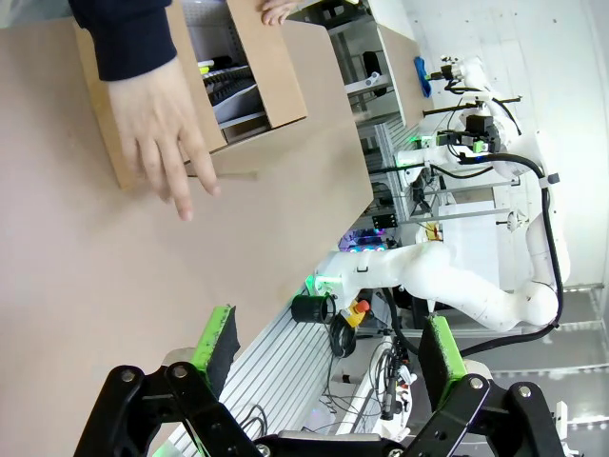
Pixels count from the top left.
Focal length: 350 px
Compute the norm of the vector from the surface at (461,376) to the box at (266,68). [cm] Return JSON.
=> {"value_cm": 54.7}
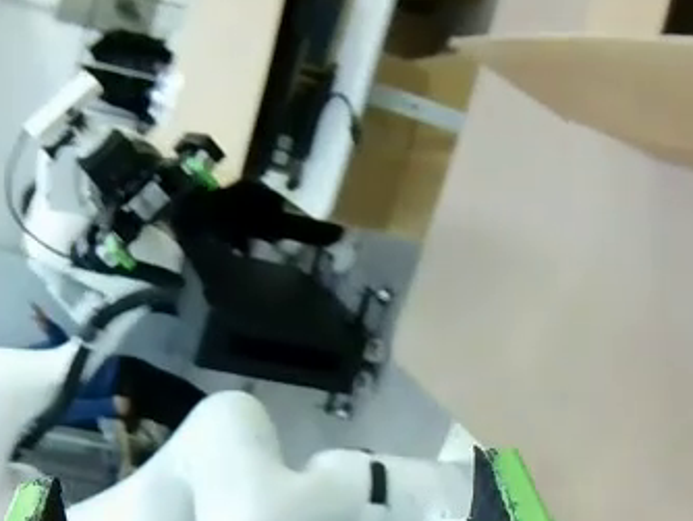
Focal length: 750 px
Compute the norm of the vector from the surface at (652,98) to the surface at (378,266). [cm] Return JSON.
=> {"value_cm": 263.9}
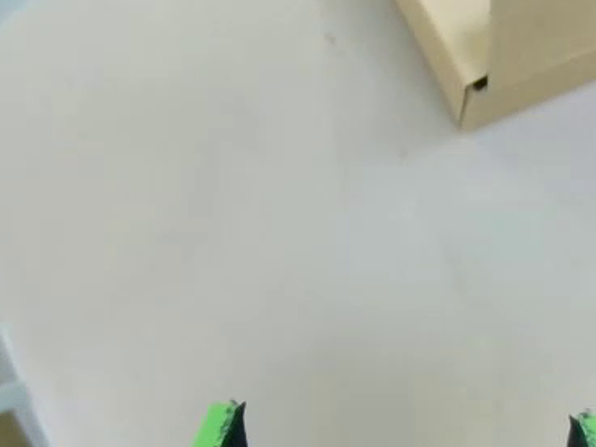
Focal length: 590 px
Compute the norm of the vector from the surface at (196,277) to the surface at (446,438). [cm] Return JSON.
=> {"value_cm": 19.7}
